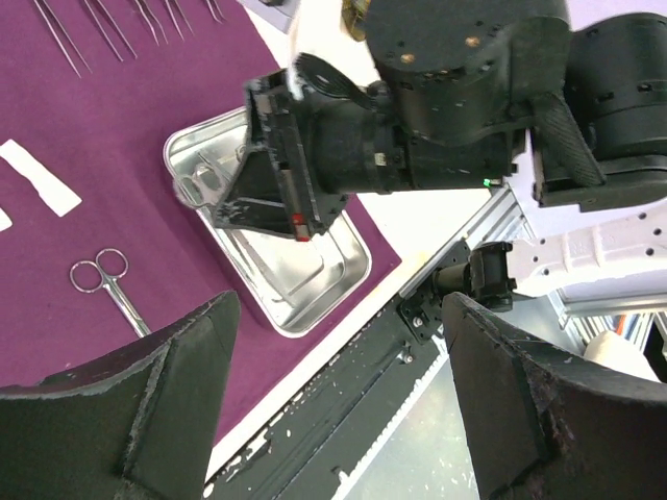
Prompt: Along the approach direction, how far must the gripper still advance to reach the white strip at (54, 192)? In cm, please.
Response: 18.8

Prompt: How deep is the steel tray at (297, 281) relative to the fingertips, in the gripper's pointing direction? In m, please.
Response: 0.204

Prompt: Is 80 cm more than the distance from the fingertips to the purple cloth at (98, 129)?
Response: Yes

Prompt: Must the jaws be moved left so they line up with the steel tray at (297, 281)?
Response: Yes

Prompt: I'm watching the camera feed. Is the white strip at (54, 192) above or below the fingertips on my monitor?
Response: Above

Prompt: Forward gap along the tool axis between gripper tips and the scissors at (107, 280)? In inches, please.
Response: 5.3

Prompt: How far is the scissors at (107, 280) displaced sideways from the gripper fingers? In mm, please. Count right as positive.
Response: -214

